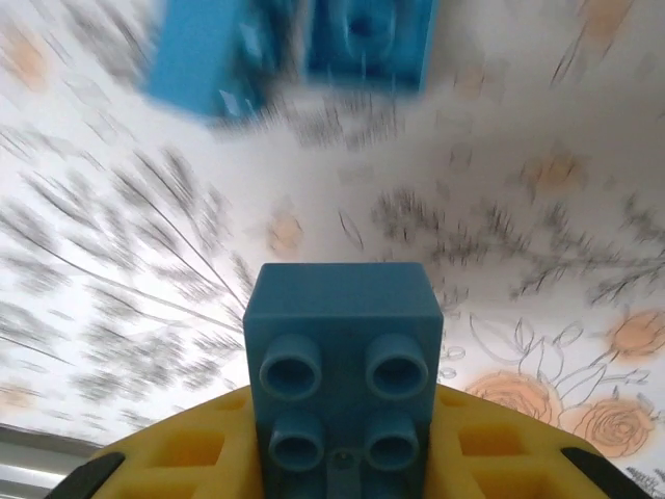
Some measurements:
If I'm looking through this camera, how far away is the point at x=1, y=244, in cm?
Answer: 14.5 cm.
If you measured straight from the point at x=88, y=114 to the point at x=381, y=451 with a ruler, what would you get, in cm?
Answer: 13.4 cm.
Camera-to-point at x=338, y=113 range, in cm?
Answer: 12.8 cm.
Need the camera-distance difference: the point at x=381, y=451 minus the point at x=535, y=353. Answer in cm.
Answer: -7.4 cm.
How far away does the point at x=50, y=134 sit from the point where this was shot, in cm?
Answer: 13.4 cm.
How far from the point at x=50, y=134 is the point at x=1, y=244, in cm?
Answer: 4.6 cm.
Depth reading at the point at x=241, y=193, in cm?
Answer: 13.6 cm.
